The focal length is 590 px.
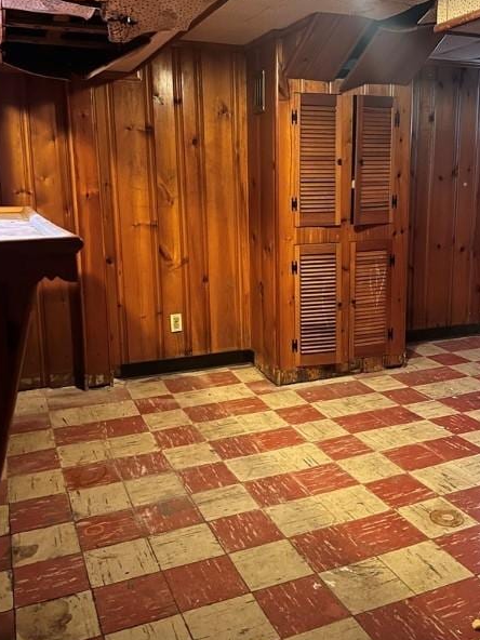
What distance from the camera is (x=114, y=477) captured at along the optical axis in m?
2.72

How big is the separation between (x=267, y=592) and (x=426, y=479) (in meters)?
1.01

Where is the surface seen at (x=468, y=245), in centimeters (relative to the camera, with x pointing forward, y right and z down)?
(474, 187, -61)

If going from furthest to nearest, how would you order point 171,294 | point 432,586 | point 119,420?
point 171,294 > point 119,420 > point 432,586

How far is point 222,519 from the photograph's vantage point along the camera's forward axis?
2.37 meters

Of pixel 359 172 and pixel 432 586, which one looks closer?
pixel 432 586

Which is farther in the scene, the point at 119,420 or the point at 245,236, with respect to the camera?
the point at 245,236

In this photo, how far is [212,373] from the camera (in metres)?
4.08

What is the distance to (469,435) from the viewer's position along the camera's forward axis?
3042 millimetres

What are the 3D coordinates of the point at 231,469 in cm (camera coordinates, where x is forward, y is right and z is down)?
(276, -4, 69)

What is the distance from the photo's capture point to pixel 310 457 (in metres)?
2.84

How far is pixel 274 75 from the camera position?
134 inches

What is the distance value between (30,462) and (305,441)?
1.33m

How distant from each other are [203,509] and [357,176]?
224cm

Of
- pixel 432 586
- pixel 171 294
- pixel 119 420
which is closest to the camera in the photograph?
pixel 432 586

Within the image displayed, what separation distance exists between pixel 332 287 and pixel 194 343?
1.04 metres

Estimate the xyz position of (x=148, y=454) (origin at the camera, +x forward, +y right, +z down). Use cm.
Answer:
(293, -44, 65)

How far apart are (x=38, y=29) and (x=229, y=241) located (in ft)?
5.80

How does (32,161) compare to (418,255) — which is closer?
(32,161)

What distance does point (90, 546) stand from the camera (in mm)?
2225

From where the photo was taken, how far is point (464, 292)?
4797 millimetres

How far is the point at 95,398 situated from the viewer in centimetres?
368

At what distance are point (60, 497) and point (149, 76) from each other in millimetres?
2534
